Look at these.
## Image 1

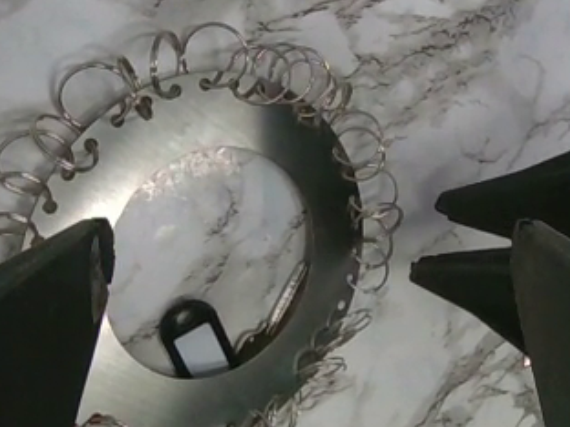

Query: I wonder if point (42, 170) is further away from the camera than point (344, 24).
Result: No
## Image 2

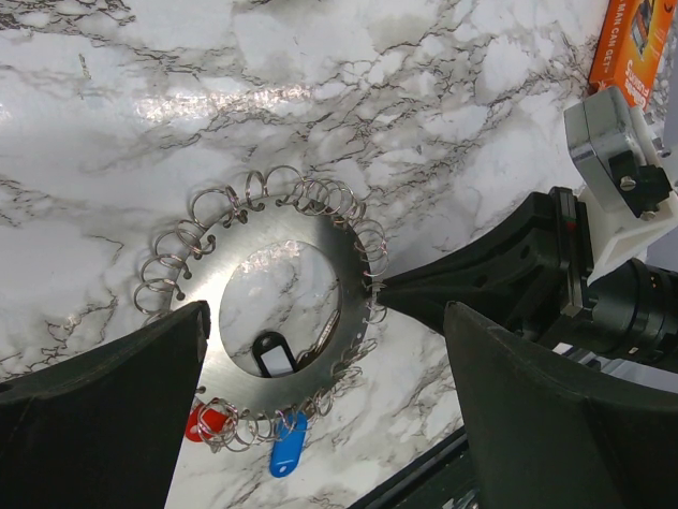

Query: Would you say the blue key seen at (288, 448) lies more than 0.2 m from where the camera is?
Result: Yes
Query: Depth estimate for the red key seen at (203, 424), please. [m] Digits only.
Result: 0.242
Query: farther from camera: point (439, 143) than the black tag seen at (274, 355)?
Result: Yes
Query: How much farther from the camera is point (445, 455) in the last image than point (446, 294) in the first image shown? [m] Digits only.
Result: 0.126
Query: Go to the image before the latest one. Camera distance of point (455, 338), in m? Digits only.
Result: 0.369
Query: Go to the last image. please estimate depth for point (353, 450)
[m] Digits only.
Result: 0.329
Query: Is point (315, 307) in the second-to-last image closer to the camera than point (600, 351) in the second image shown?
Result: No
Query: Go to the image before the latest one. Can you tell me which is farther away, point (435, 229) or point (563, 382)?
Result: point (435, 229)
